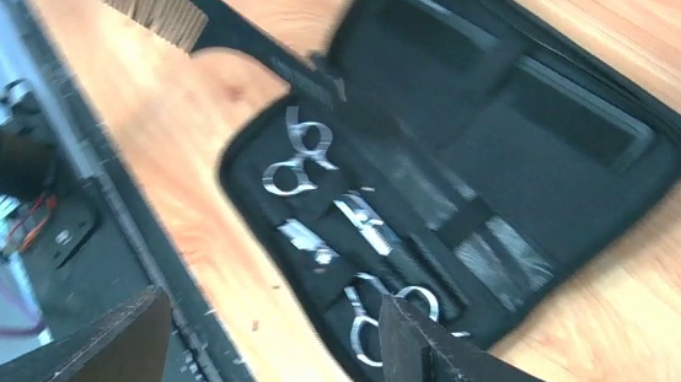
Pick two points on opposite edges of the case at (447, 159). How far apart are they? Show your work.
Physical size ~ 21.1 cm
Edges: (305, 311), (563, 36)
Apparent size = sqrt((563 - 305)**2 + (311 - 36)**2) = 377 px
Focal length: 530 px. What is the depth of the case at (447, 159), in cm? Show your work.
Depth = focal length * physical size / apparent size = 530 * 21.1 / 377 = 29.7 cm
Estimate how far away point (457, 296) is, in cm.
29.2
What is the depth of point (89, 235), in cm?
46.8
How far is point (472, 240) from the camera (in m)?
0.295
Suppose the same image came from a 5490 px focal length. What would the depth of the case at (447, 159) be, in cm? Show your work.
Depth = focal length * physical size / apparent size = 5490 * 21.1 / 377 = 307.3 cm
